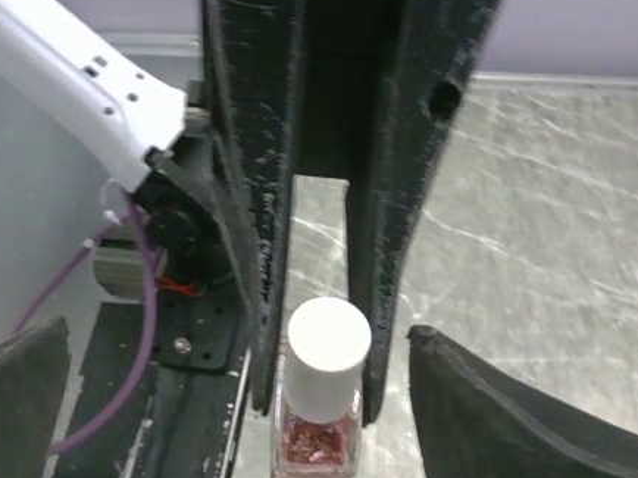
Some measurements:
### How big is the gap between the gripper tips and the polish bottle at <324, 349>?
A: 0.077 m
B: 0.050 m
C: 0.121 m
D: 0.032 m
D: 0.032 m

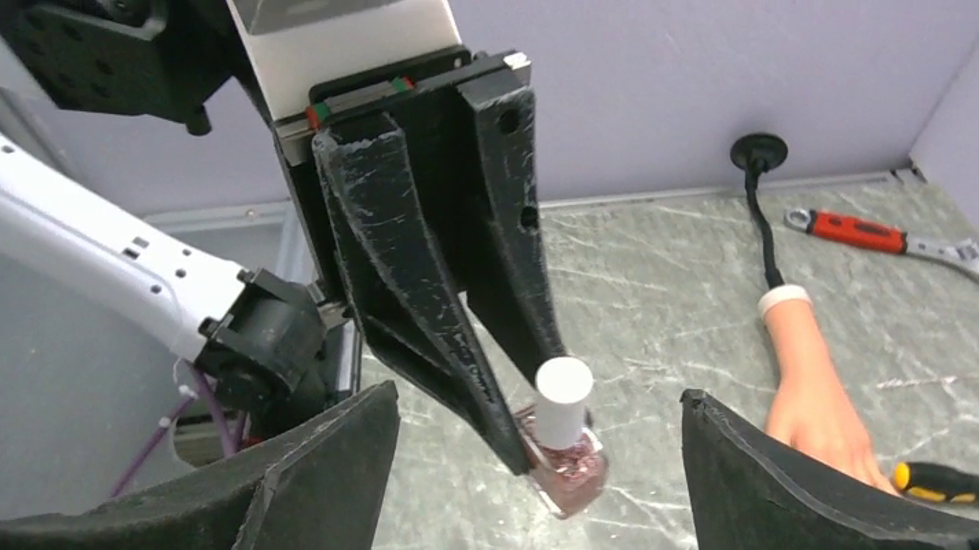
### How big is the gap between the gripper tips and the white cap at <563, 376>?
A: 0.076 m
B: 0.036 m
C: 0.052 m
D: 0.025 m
D: 0.025 m

